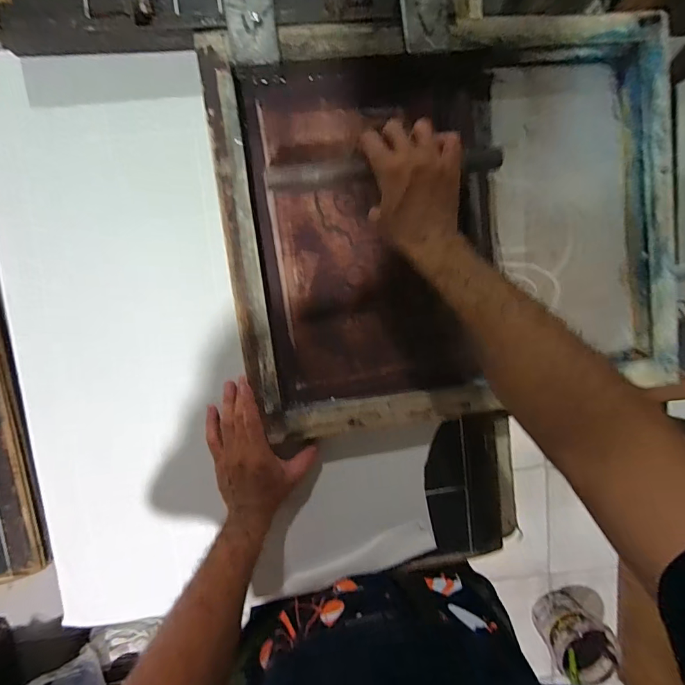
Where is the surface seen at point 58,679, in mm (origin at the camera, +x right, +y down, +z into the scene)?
(-767, 911, 1011)

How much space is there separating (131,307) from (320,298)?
0.947ft

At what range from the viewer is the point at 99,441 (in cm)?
54.3

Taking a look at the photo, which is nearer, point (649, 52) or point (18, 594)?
point (649, 52)

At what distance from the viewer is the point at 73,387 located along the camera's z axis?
52.0cm

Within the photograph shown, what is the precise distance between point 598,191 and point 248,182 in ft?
1.520

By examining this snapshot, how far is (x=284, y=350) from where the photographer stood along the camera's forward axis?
1.649ft

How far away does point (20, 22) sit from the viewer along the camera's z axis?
0.451 meters

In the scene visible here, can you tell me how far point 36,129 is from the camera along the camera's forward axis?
461mm

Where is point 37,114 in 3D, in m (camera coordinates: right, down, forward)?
(-0.354, -0.263, 0.457)

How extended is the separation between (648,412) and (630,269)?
1.196ft

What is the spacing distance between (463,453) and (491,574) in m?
1.207

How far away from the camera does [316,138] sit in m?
0.490

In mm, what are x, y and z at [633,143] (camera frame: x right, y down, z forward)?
(373, -254, 515)

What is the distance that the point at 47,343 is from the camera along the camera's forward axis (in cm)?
49.8

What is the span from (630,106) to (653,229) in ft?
0.523

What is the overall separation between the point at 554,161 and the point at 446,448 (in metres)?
0.403

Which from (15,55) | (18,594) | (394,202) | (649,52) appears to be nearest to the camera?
(394,202)

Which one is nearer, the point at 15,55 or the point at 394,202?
the point at 394,202

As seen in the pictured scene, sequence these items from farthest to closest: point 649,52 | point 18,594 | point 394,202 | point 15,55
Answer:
point 18,594
point 649,52
point 15,55
point 394,202

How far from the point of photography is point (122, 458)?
0.564 m

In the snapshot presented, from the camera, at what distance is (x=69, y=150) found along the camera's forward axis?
485mm
